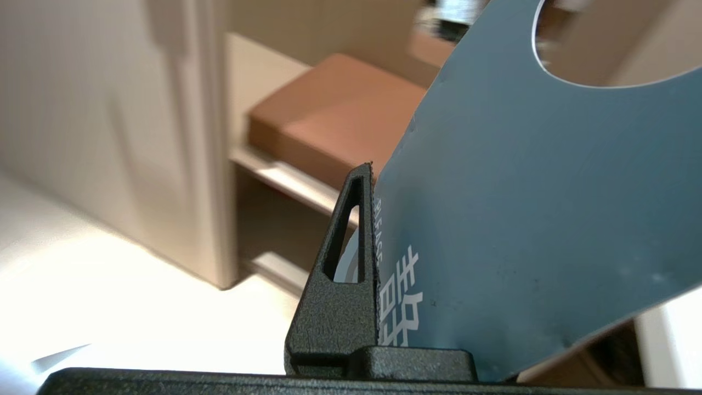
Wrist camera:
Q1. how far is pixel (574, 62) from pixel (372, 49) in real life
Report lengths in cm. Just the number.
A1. 50.4

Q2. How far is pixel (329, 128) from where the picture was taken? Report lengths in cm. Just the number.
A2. 76.4

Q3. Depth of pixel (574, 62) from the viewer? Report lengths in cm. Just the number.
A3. 78.9

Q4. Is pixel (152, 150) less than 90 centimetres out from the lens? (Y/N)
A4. Y.

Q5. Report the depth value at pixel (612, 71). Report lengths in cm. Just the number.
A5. 76.2

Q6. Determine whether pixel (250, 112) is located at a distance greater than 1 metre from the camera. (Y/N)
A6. N.

